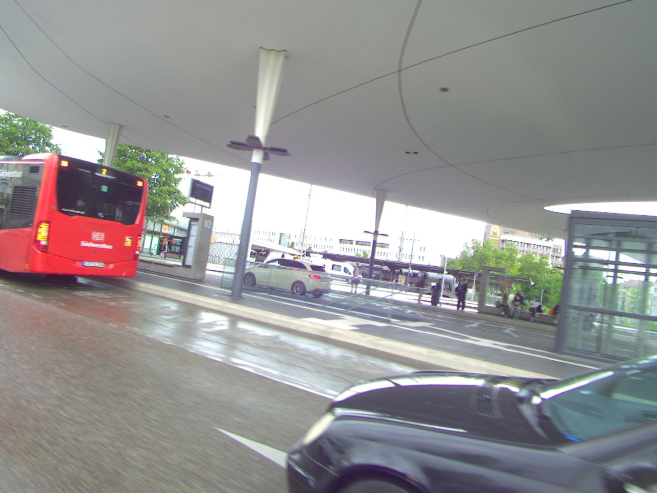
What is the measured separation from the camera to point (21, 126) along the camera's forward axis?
37.0 m

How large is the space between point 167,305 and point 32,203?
145 inches

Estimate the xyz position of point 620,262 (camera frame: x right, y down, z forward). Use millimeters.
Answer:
(6405, 335, 8895)

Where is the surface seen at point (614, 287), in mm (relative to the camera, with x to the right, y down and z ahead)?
(7377, 1019, 10434)

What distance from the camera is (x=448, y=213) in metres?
30.9

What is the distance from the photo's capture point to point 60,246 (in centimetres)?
928

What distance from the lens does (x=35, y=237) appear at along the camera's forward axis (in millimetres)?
8990

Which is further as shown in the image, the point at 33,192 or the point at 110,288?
the point at 110,288

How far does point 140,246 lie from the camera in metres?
11.0

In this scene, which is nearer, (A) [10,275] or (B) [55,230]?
(B) [55,230]

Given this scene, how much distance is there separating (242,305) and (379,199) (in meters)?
18.6

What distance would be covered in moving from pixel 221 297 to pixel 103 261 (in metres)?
2.99

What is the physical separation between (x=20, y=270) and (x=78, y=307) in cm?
141

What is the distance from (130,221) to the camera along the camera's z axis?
10.8 m

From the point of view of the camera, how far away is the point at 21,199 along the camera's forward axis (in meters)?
9.62

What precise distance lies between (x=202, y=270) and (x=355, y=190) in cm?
1476

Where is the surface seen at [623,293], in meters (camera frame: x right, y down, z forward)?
(6.47, 0.99, 8.86)

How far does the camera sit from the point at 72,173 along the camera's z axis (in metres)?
9.37

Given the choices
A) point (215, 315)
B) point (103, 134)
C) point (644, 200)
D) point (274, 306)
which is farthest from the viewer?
point (103, 134)

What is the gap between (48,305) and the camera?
7.55 metres

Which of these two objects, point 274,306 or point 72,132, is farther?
point 72,132

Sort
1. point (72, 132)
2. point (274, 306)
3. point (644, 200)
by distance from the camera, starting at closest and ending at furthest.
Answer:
point (274, 306) < point (644, 200) < point (72, 132)

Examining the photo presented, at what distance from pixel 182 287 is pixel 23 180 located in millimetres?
4565
